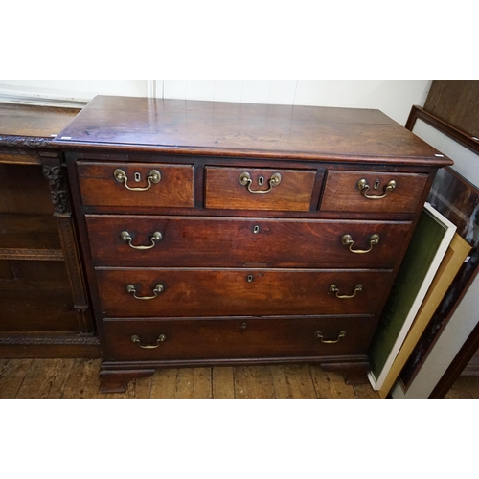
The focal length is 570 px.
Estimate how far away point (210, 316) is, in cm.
185.4
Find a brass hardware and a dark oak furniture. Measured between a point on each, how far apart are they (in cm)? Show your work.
Brass hardware: at (125, 179), depth: about 153.8 cm
Dark oak furniture: at (240, 231), depth: about 166.0 cm
Offset in the image plane: about 34.4 cm
Depth offset = 166.0 - 153.8 = 12.2 cm
Straight-line distance = sqrt(offset in the image plane^2 + depth offset^2) = sqrt(34.4^2 + 12.2^2) = 36.5 cm
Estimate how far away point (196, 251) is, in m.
1.692
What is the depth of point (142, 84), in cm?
194.3
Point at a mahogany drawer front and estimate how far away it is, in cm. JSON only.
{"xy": [244, 240], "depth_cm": 168.2}
